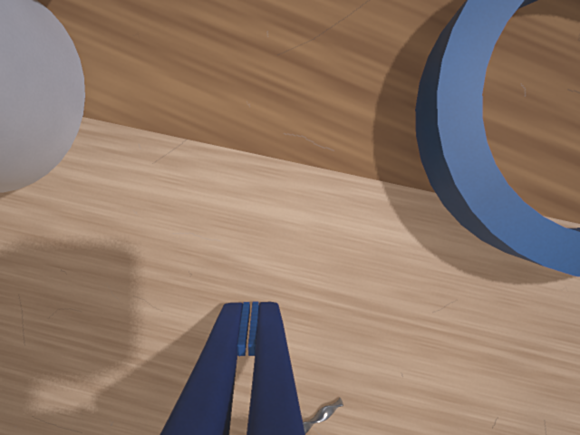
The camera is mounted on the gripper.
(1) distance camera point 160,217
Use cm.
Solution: Close to 14.1 cm.
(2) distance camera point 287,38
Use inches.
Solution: Estimated at 5.3 in.
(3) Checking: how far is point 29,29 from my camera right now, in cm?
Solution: Point 29,29 sits about 11.4 cm away.
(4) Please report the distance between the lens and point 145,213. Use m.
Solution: Around 0.141 m.
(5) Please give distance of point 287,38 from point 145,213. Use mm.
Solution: Close to 79 mm.
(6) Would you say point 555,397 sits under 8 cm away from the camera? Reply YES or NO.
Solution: NO
